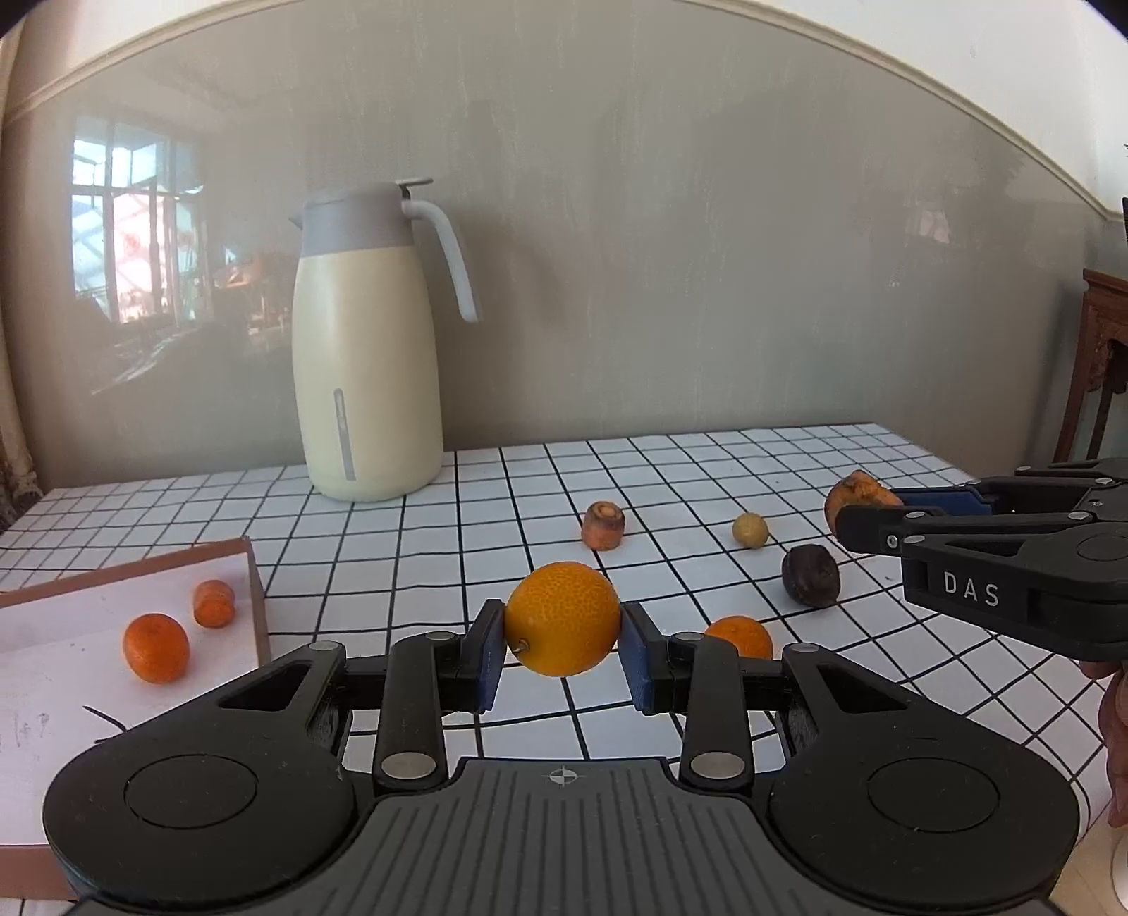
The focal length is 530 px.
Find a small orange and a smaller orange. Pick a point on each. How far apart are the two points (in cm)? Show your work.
Small orange: at (562, 615), depth ≈ 13.3 cm
Smaller orange: at (213, 599), depth ≈ 26.7 cm
Gap across the image ≈ 21.8 cm
Depth gap = 26.7 - 13.3 = 13.4 cm
Total distance = √(gap across the image² + depth gap²) = √(21.8² + 13.4²) = 25.6 cm
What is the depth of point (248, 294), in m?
0.465
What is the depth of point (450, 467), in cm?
50.7
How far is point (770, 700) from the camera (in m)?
0.090
